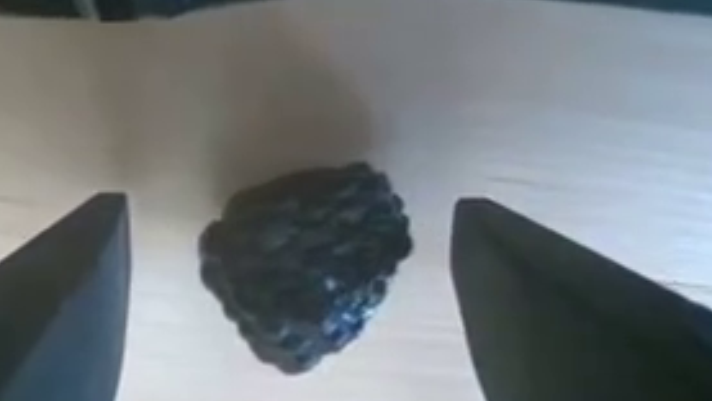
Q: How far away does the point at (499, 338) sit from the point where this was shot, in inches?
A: Depth: 3.8 inches.
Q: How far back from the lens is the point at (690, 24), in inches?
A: It's about 4.2 inches away.
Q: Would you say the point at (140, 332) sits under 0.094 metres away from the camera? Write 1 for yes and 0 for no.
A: 0
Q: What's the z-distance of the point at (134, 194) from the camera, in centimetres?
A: It's roughly 11.2 centimetres from the lens.
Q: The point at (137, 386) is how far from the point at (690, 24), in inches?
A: Estimated: 3.8 inches.
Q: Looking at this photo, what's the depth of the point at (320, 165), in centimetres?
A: About 11.3 centimetres from the camera.
